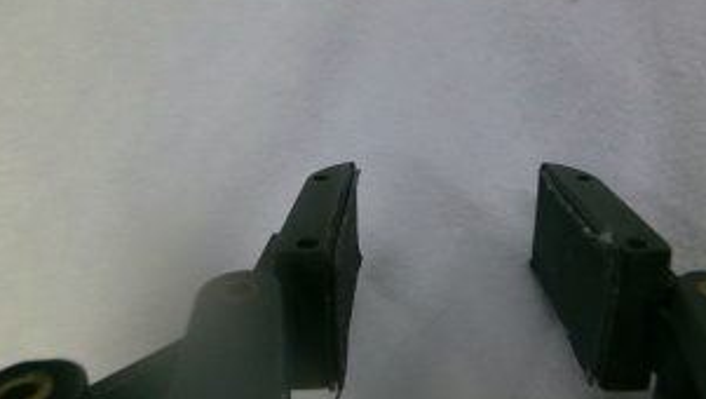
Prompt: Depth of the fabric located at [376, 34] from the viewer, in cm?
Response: 16.9 centimetres

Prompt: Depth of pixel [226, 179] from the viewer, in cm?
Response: 16.4 centimetres

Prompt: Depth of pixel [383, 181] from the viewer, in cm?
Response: 14.8 centimetres

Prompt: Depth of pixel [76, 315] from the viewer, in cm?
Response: 16.1 centimetres

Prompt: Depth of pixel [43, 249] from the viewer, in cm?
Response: 17.4 centimetres

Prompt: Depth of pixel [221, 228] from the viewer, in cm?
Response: 15.6 centimetres

